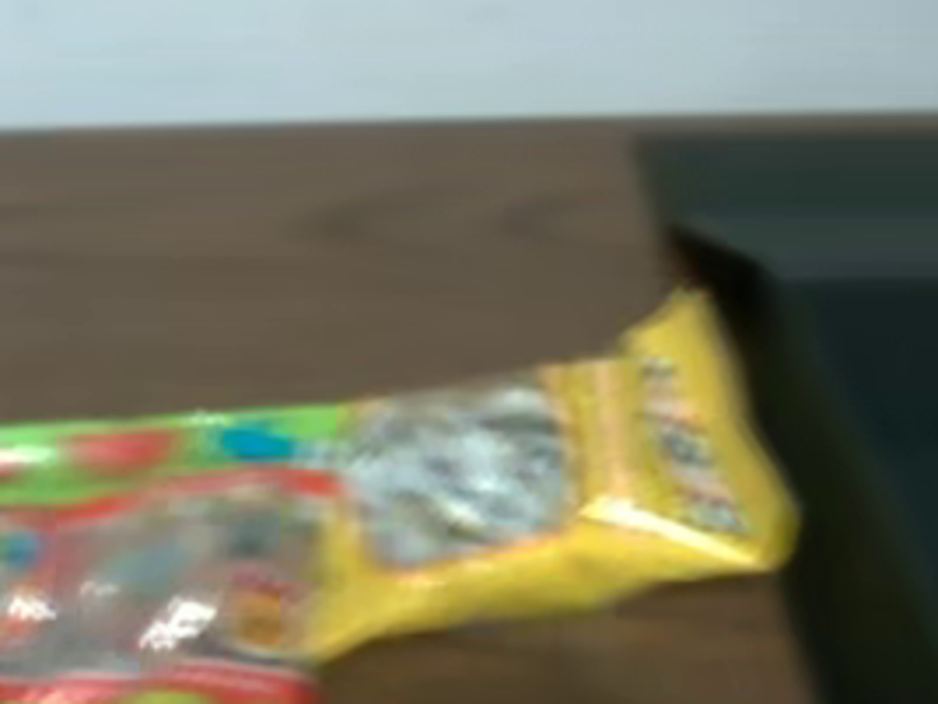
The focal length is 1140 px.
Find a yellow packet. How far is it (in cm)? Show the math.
Location: (561, 485)
Edge pixels: (347, 509), (748, 425)
Size in the image = √((748 - 347)² + (509 - 425)²) = 410 px
Actual size ≈ 13.1 cm
Distance from the camera = focal length × actual size / size in the image = 1140 × 13.1 / 410 = 36.4 cm
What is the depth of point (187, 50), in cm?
56.5
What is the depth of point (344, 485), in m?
0.367
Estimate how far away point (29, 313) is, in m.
0.469
